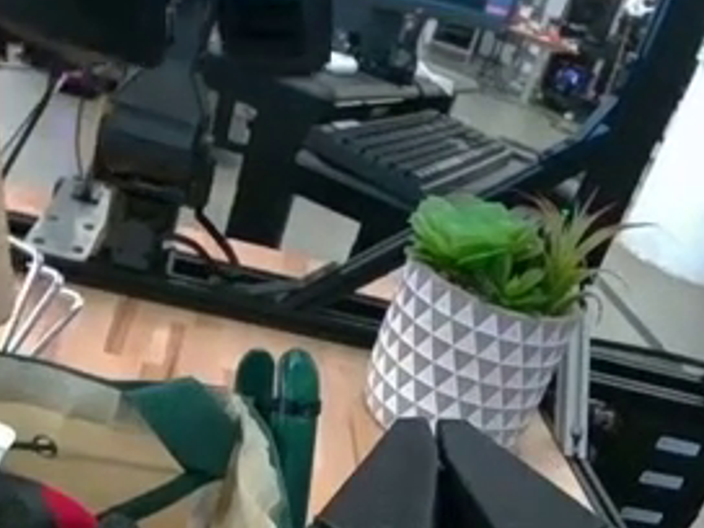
Prompt: Estimate depth: the spot at pixel 472,363. Give it in cm. Number only.
Response: 55.6

Prompt: Work out whether the spot at pixel 322,34 or the spot at pixel 594,60 is the more distant one.
Response: spot at pixel 594,60

Prompt: Give me the range from the camera to the spot at pixel 342,218. Give it in cm. Number only.
Response: 100.4

Prompt: How far away from the viewer does the spot at pixel 459,130 sit in cm? Number only.
Response: 122.6

